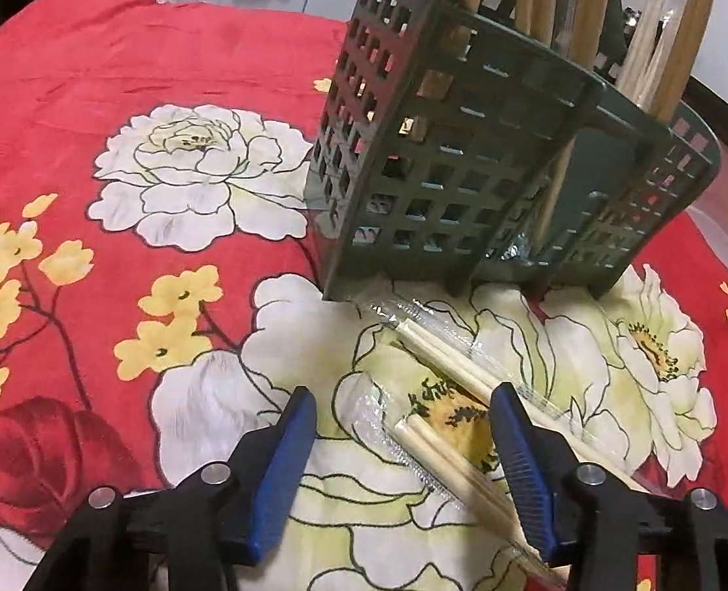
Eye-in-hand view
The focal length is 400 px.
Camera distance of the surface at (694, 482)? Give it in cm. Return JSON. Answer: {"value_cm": 13.6}
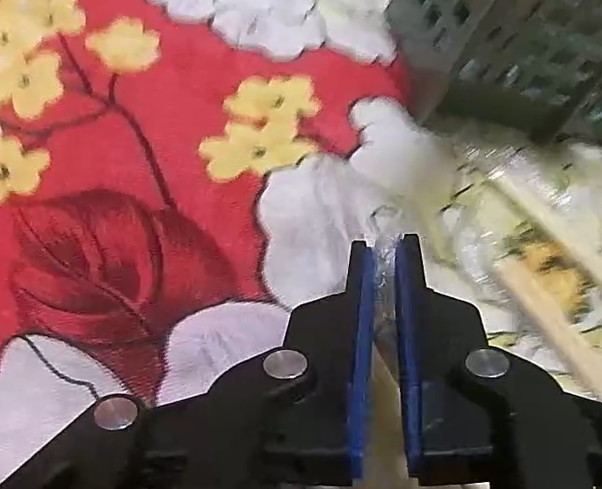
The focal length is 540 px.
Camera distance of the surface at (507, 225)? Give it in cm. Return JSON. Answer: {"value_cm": 16.5}
